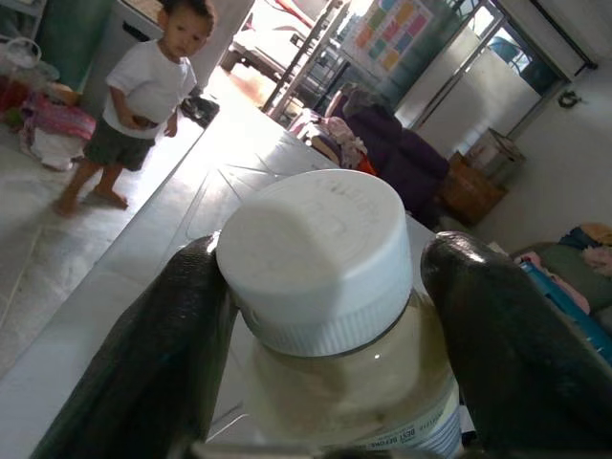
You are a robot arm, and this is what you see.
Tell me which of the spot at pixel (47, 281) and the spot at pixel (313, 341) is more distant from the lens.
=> The spot at pixel (47, 281)
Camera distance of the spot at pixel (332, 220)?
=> 77 millimeters
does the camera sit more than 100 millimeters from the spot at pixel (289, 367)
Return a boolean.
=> False
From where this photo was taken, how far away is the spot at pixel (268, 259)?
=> 72 millimeters
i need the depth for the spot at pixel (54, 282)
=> 998 millimeters
